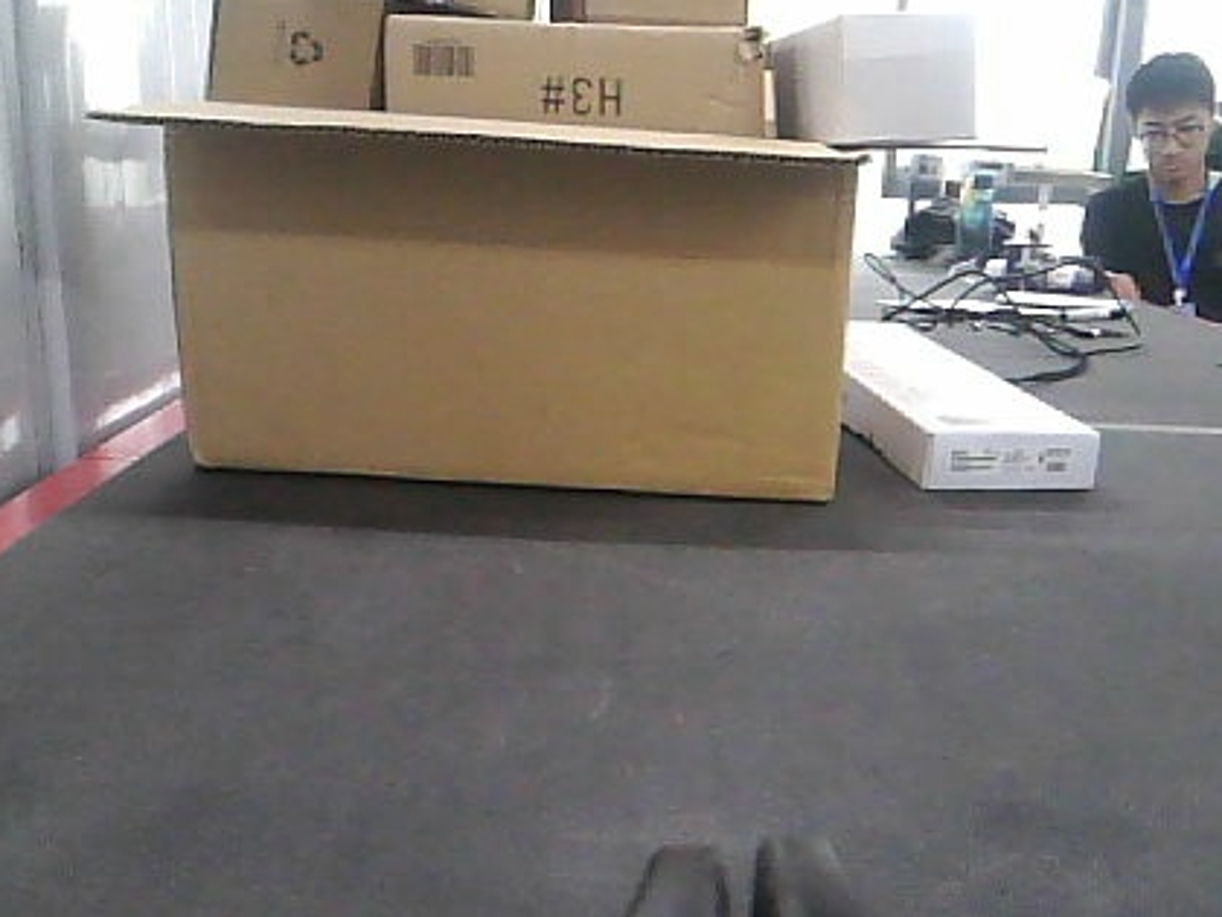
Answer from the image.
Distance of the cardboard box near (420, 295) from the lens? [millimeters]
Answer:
967 millimeters.
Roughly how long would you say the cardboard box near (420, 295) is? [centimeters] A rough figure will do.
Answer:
45 centimeters.
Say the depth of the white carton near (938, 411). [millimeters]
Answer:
1138 millimeters.
